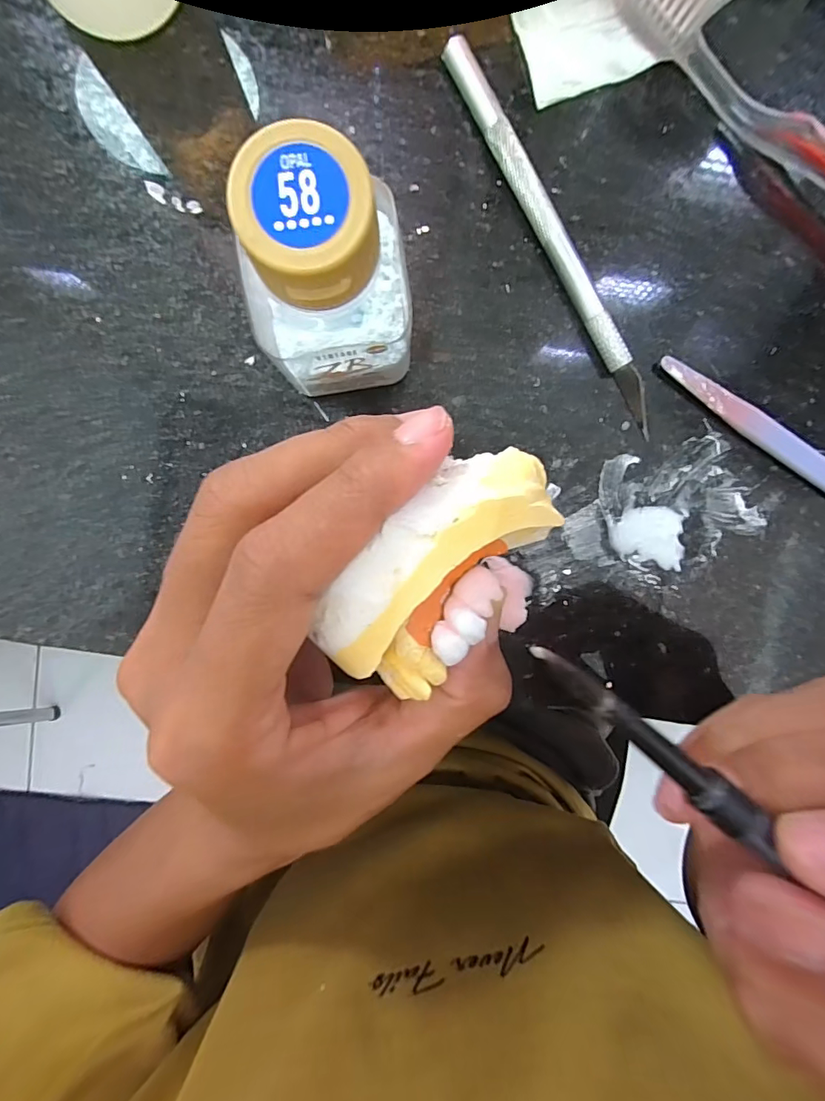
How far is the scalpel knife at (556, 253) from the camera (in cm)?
15.8
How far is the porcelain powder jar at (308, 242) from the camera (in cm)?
12.7
